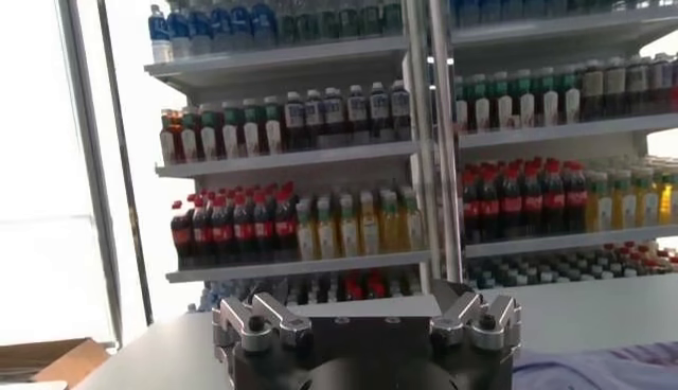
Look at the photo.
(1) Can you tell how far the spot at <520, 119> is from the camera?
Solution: 1153 mm
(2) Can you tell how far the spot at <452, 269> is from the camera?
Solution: 1048 mm
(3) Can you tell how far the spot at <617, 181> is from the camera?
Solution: 1131 mm
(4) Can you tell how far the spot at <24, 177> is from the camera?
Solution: 1818 mm
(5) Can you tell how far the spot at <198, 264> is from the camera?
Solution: 1188 mm
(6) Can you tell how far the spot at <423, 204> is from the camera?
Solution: 1165 mm
